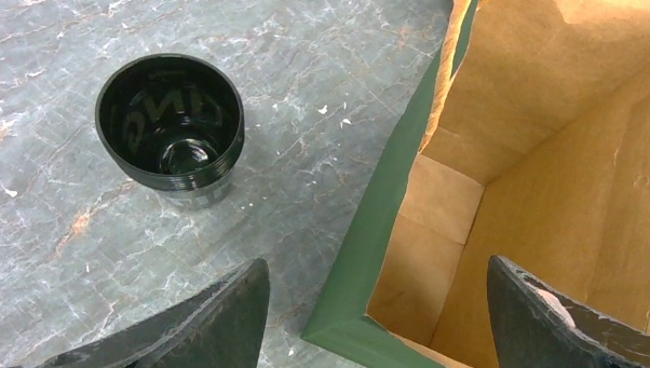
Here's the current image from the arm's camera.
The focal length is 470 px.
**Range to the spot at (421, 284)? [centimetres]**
41.9 cm

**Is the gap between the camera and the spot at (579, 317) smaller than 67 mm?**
No

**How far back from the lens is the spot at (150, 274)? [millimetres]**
394 mm

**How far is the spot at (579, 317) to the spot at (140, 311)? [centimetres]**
36.3 cm

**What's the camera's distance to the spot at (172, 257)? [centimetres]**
40.1 cm

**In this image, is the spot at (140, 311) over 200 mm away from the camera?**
Yes

